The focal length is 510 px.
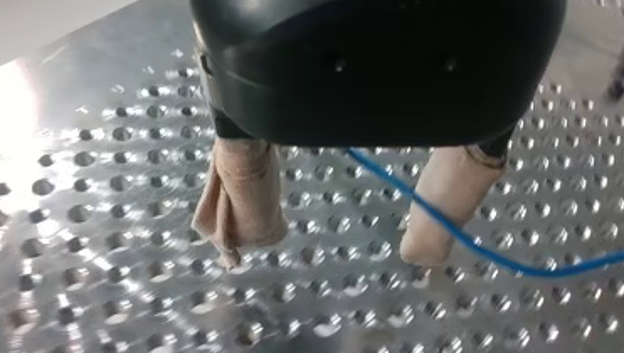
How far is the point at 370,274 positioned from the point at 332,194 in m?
0.04

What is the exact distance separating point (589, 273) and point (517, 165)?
62 mm

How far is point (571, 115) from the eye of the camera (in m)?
0.29

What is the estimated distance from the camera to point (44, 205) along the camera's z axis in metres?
0.19

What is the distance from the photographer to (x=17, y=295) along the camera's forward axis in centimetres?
16.8

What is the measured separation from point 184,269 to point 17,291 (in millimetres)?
53

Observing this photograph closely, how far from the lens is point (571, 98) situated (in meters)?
0.30

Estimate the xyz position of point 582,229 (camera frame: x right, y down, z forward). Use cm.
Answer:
(12.3, 2.4, 23.1)

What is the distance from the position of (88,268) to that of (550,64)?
11.14 inches

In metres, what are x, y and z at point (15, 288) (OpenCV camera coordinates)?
(-0.098, 0.037, 0.170)

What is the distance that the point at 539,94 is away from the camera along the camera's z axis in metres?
0.29

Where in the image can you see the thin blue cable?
[498, 258]

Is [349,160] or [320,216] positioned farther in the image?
[349,160]

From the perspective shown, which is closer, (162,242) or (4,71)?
(162,242)

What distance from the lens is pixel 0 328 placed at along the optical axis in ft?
0.53

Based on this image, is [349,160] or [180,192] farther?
[349,160]

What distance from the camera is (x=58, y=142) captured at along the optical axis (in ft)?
0.70

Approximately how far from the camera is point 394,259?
0.20 metres
